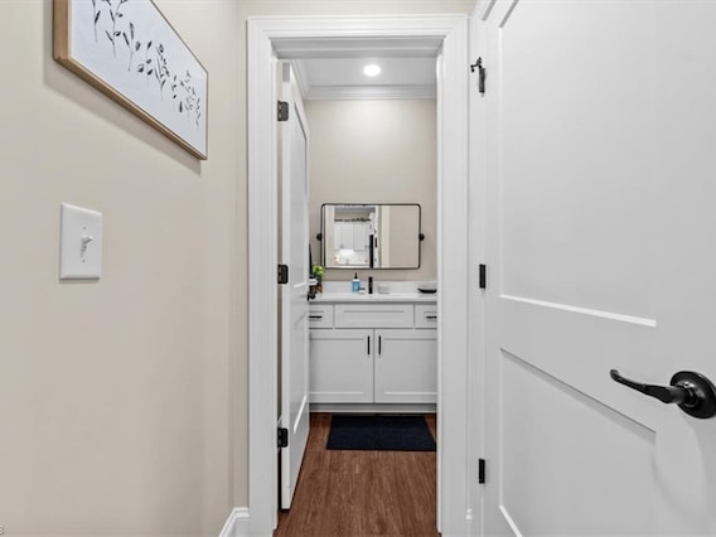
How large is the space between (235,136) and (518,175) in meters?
1.03

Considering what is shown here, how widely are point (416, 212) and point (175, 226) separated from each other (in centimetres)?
260

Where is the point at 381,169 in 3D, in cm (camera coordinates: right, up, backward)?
(20, 83, -352)

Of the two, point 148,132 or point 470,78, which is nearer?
point 148,132

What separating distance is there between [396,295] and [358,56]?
201cm

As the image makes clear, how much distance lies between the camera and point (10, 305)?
0.59 meters

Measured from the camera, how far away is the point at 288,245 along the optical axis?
1.76 meters

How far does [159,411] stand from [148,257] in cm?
39

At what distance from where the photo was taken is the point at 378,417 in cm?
307

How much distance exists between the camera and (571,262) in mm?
946

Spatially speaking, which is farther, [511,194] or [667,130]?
[511,194]

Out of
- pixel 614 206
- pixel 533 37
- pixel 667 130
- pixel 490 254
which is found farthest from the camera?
pixel 490 254

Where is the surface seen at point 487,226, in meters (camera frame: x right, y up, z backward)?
(0.45, 0.15, -1.47)

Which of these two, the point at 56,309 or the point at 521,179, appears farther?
the point at 521,179

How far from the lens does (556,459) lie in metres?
1.01

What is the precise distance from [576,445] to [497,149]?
91cm

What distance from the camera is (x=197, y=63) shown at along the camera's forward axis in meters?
1.22

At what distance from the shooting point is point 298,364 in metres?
2.06

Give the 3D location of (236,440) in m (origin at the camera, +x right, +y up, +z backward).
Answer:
(-0.46, -0.66, -1.59)

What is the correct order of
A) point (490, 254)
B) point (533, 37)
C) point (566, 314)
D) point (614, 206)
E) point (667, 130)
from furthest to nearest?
point (490, 254)
point (533, 37)
point (566, 314)
point (614, 206)
point (667, 130)

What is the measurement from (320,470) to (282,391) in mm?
772

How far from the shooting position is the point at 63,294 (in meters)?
0.70

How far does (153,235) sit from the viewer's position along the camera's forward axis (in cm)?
101
